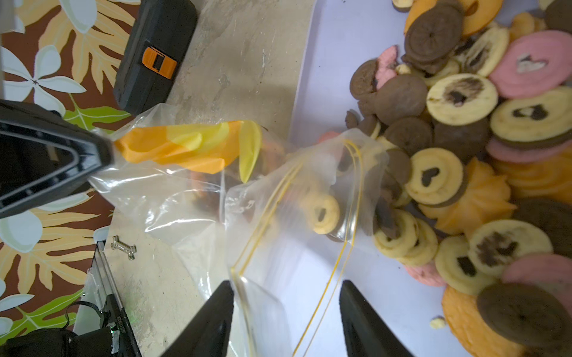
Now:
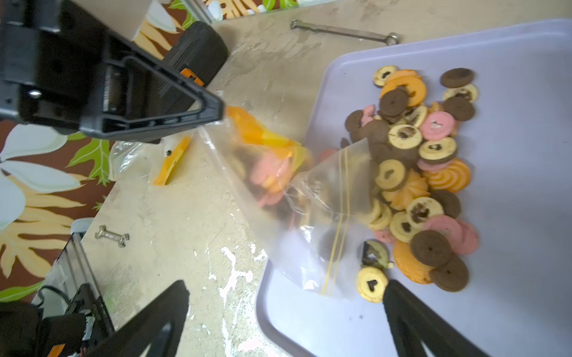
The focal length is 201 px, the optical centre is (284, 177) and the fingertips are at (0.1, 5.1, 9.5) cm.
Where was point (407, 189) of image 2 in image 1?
[469, 202]
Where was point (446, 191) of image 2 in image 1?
[553, 200]
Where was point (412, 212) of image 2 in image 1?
[480, 247]
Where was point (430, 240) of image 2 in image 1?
[522, 303]
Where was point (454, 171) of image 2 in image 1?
out of view
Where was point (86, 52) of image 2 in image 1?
out of view
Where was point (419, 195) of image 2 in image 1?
[495, 213]
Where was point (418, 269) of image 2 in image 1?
[494, 343]
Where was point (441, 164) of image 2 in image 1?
[545, 150]
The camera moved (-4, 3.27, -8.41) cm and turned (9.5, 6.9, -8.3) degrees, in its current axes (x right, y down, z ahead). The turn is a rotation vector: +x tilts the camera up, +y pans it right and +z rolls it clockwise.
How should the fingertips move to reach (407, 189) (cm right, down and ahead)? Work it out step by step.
Same point in image 1: (469, 202)
Lens distortion: small
Corrected for the turn = (469, 202) rotated by (-9.5, -6.9, 8.3) degrees = (428, 257)
Shift in y = 257 − 189 = 68 px
Pixels from centre = 257 − 177 = 80 px
Depth = (focal length × move down − pixels from centre × move ahead) / shift = (201 × 3.27 − 80 × (-8.41)) / 68 = (657.27 − (-672.8)) / 68 = 1330.07 / 68 = 19.6 cm
Right of the camera = (x − centre x) × depth / focal length = (407 − 284) × 19.6 / 201 = 12.0 cm
Down from the camera = (y − centre y) × depth / focal length = (189 − 177) × 19.6 / 201 = 1.2 cm
Offset = (right, down, depth) − fingertips = (12.0, 1.2, 19.6) − (0.1, 5.1, 9.5) = (11.9, -3.9, 10.1) cm
Between the fingers? no
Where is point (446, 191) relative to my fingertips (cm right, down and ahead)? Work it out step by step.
Same point in image 1: (553, 200)
Lens distortion: small
Corrected for the turn = (553, 200) rotated by (-9.5, -6.9, 8.3) degrees = (497, 263)
Shift in y = 263 − 191 = 72 px
Pixels from centre = 263 − 177 = 86 px
Depth = (focal length × move down − pixels from centre × move ahead) / shift = (201 × 3.27 − 86 × (-8.41)) / 72 = (657.27 − (-723.26)) / 72 = 1380.53 / 72 = 19.2 cm
Right of the camera = (x − centre x) × depth / focal length = (446 − 284) × 19.2 / 201 = 15.5 cm
Down from the camera = (y − centre y) × depth / focal length = (191 − 177) × 19.2 / 201 = 1.3 cm
Offset = (right, down, depth) − fingertips = (15.5, 1.3, 19.2) − (0.1, 5.1, 9.5) = (15.4, -3.8, 9.7) cm
Between the fingers? no
